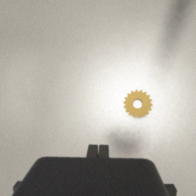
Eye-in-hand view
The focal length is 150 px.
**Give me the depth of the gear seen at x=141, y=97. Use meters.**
0.216 m.

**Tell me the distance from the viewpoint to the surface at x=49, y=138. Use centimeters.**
25.8 cm.

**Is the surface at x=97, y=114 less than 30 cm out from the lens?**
Yes.

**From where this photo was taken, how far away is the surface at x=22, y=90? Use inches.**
11.0 in.

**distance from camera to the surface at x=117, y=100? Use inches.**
9.4 in.

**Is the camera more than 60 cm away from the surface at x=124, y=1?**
No.

